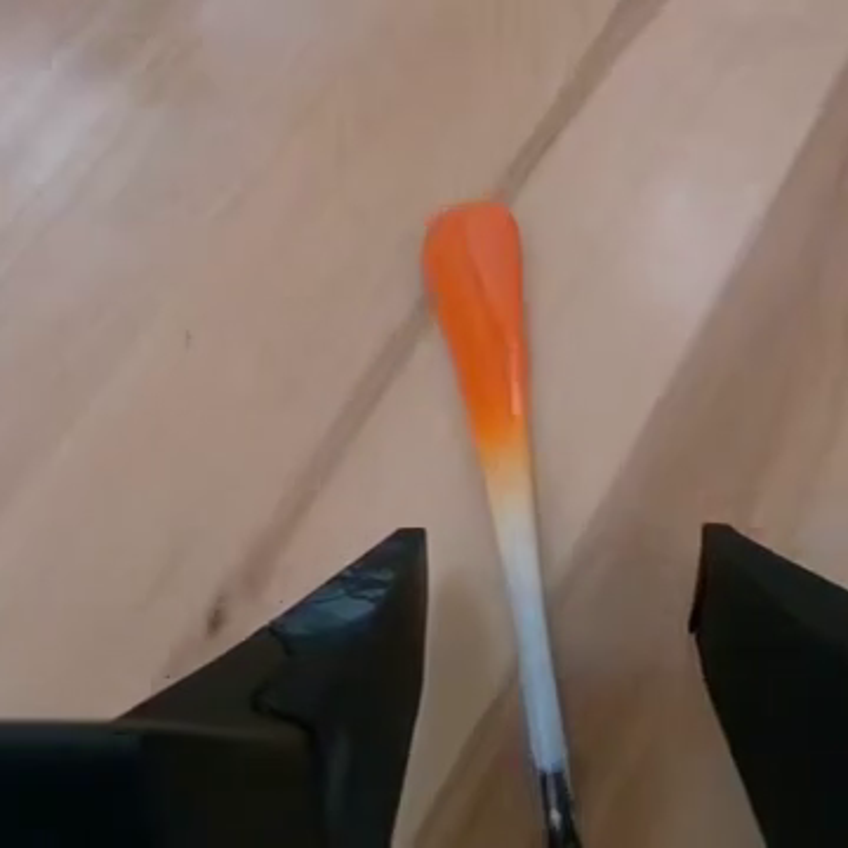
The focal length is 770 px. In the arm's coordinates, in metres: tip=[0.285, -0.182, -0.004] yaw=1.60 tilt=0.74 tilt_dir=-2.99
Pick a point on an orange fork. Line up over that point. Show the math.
Orange fork: at (495, 448)
Going straight down, the gripper lands at: (548, 574)
Error right in the image ≈ -0.008 m
Error up in the image ≈ 0.020 m
Image right, in the arm's axes = (cos(yaw), sin(yaw)) = (cos(1.60), sin(1.60)) = (-0.029, 1.000)
Image up, in the arm's axes = (-sin(yaw), cos(yaw)) = (-1.000, -0.029)
Move = error right × image right + error up × image up = -0.008 × (-0.029, 1.000) + 0.020 × (-1.000, -0.029) = (-0.020, -0.009) m
Goal = tip + move = (0.285, -0.182) + (-0.020, -0.009) = (0.265, -0.191) m
Length of the move = √((-0.020)² + (-0.009)²) = 0.022 m
Lined up already (within 0.02 m)? 0.022 ≥ 0.02, so no
